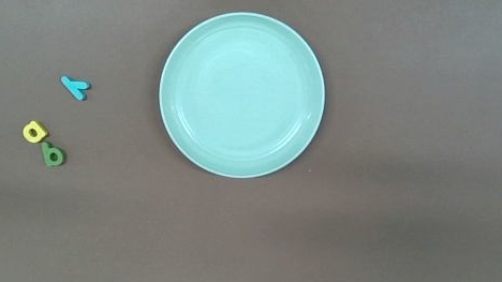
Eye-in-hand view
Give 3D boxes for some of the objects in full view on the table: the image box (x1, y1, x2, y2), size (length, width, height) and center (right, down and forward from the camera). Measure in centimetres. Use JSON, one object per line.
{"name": "turquoise plate", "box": [160, 13, 324, 178], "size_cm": [19.4, 19.3, 2.1], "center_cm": [-1.0, -5.3, 51.6]}

